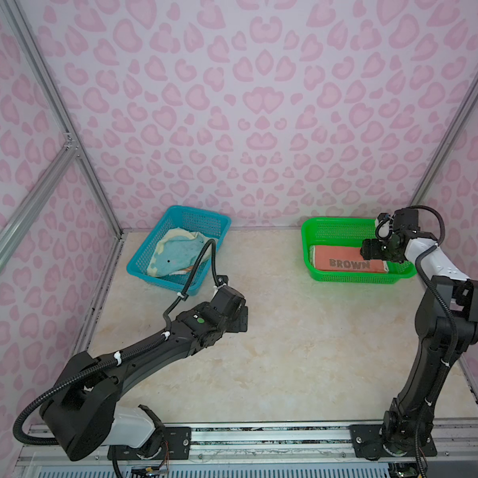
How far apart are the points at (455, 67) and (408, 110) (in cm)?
14.1
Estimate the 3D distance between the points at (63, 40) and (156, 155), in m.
0.366
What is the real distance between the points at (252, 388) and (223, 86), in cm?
86.5
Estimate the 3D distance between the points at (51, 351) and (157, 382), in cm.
32.7
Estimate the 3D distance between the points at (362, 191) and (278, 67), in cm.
54.4
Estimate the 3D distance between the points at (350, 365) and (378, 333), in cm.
15.1
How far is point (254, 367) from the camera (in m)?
0.876
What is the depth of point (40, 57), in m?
0.772
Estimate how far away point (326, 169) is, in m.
1.065
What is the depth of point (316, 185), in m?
1.112
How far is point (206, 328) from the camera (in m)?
0.601
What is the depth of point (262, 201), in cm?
116.8
